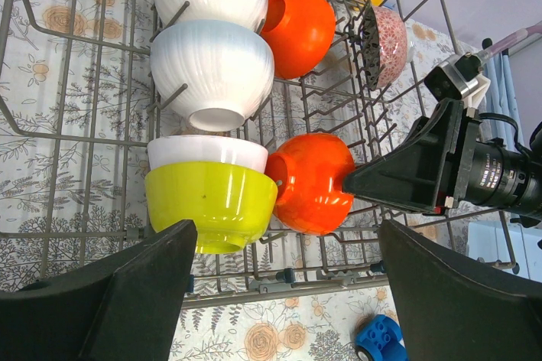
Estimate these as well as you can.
nearest pick (the white bowl located at [176, 148], the orange bowl located at [298, 30])	white bowl
the yellow-green bowl located at [219, 194] grasp width (m)	0.10
